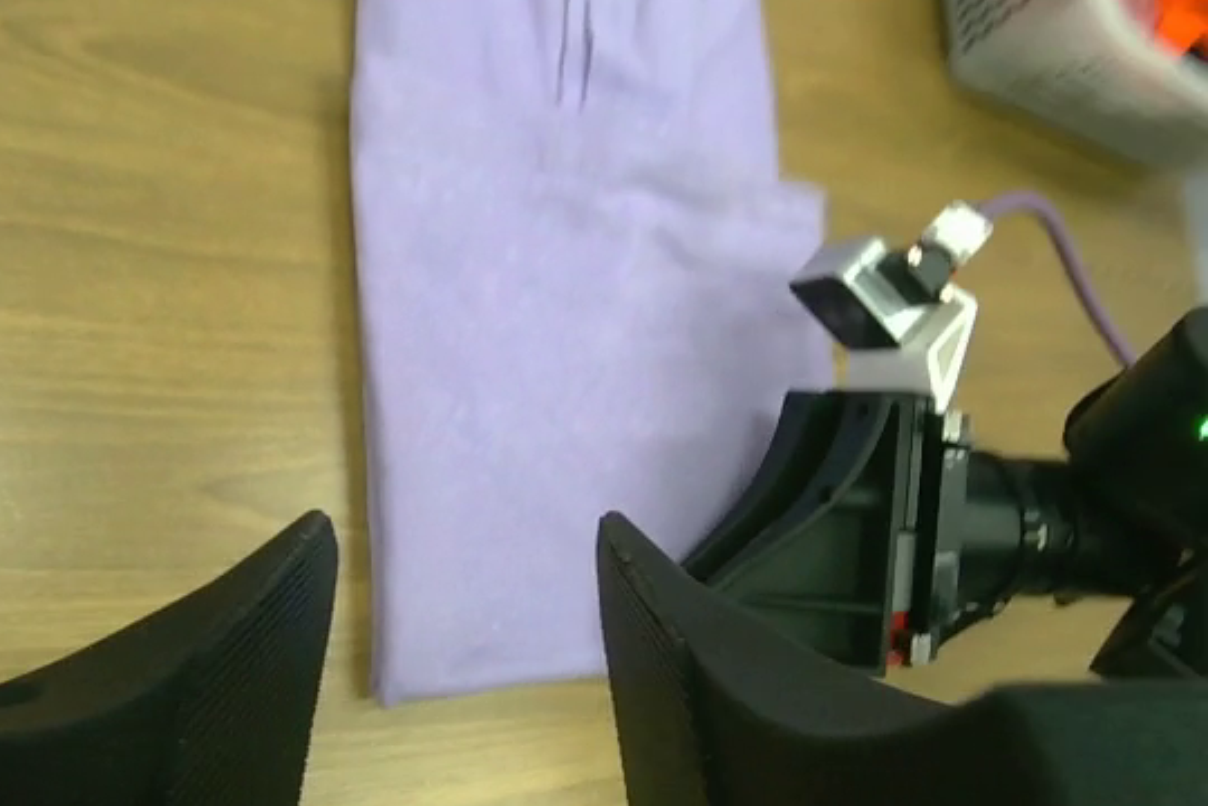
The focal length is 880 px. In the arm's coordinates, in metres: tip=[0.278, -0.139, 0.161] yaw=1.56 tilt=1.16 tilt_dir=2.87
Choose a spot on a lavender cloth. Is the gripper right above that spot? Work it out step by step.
Lavender cloth: pixel (584, 233)
Spot straight below the gripper: (241, 575)
Error right in the picture ≈ 0.128 m
Error up in the picture ≈ 0.138 m
Picture right, in the arm's axes = (cos(yaw), sin(yaw)) = (cos(1.56), sin(1.56)) = (0.011, 1.000)
Picture up, in the arm's axes = (-sin(yaw), cos(yaw)) = (-1.000, 0.011)
Move = error right · picture right + error up · picture up = 0.128 · (0.011, 1.000) + 0.138 · (-1.000, 0.011) = (-0.137, 0.130) m
Target = tip + move = (0.278, -0.139) + (-0.137, 0.130) = (0.141, -0.009) m
Distance to move = √((-0.137)² + 0.130²) = 0.189 m
Lined up (within 0.02 m)? 0.189 ≥ 0.02, so no
